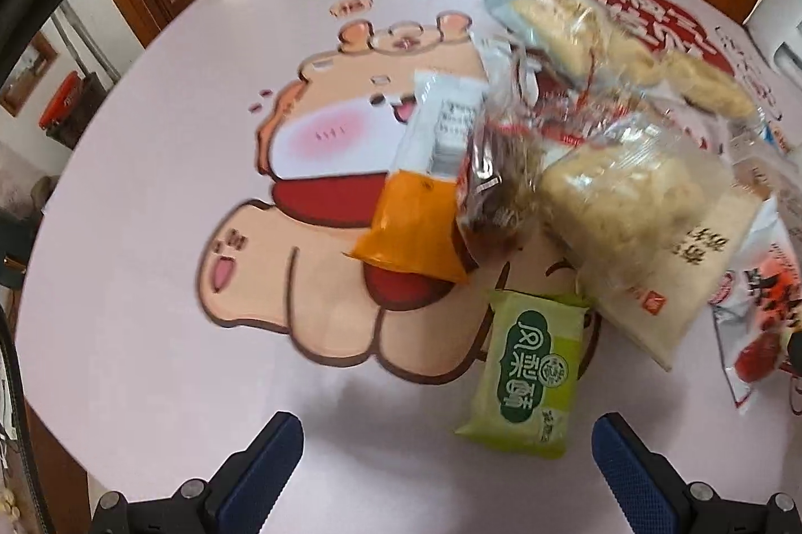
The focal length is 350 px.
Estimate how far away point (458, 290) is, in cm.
15.2
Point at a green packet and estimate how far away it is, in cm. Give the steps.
Location: (525, 392)
Opposite edges: (508, 450), (540, 298)
Span in pixels = sqrt((540 - 508)**2 + (450 - 298)**2) = 155 px
Real span ~ 6.2 cm
Distance = focal length * real span / span in pixels = 350 * 6.2 / 155 = 14.0 cm
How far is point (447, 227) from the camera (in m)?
0.137
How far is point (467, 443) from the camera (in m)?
0.140
